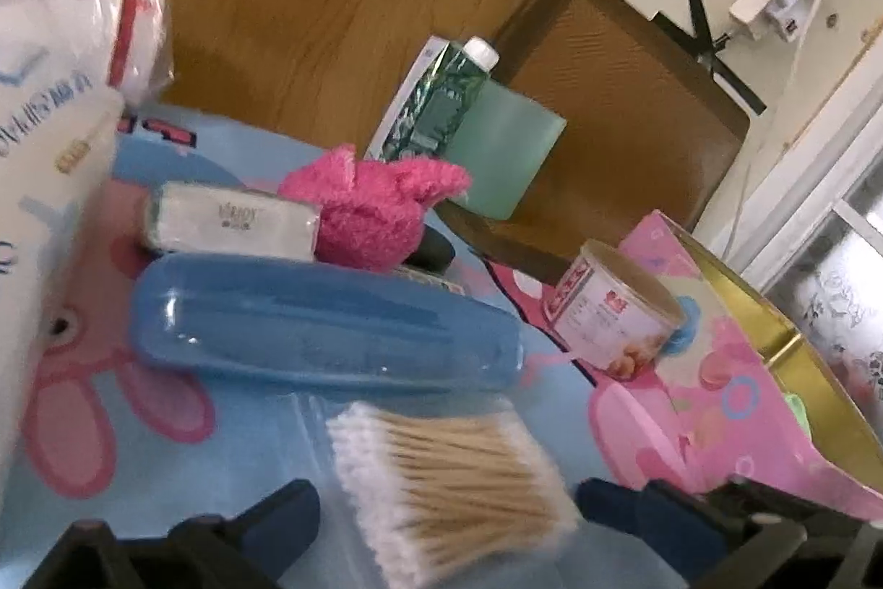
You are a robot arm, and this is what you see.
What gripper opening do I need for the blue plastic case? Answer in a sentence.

I'd put it at 0.036m.

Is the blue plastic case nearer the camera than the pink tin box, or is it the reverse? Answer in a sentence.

That's the blue plastic case.

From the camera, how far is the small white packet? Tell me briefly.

0.138m from the camera.

